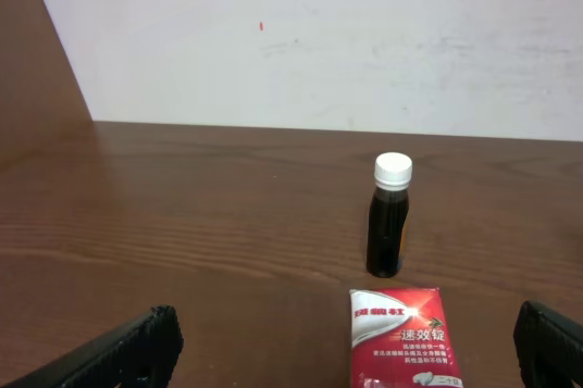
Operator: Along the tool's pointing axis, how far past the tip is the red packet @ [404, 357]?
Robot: 8.5 cm.
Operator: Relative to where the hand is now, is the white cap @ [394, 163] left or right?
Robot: Right.
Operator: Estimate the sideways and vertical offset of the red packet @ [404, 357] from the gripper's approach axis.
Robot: Right: 4.1 cm and down: 11.8 cm.
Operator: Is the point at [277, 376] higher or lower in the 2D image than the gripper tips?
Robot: Lower.
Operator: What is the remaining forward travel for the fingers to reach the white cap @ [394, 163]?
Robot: 19.3 cm.
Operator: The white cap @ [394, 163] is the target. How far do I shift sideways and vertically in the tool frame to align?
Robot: Right: 4.4 cm and down: 2.8 cm.
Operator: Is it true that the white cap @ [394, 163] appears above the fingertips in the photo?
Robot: Yes.
